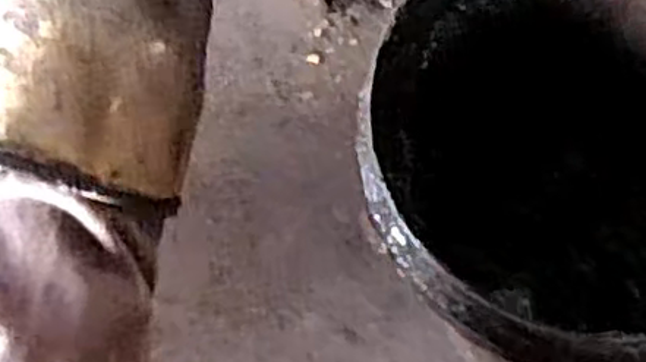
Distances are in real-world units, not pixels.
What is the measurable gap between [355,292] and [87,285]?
569mm

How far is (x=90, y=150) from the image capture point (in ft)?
1.005

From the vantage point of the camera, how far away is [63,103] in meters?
0.295

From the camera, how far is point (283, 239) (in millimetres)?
905

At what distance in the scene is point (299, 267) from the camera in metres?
0.891

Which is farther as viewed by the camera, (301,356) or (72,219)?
(301,356)

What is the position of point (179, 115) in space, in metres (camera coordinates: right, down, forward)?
(-0.049, -0.023, 0.332)

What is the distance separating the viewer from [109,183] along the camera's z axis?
0.314 meters

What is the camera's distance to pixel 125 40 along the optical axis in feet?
1.006

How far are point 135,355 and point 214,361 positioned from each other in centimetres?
54.8

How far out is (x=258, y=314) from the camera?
881 mm

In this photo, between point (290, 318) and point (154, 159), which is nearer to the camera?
point (154, 159)

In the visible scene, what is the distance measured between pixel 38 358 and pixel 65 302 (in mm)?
18

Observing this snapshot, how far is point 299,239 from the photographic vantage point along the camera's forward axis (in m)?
0.901

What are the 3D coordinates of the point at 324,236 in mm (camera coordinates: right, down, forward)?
(3, 52, 892)

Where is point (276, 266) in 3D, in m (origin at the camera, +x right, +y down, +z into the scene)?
(-0.042, 0.079, 0.898)

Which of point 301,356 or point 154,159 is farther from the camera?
point 301,356

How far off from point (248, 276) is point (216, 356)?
7.8 cm

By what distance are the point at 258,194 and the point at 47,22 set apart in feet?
2.100

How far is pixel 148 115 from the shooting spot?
0.322 metres

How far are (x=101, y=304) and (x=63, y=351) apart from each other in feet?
0.060
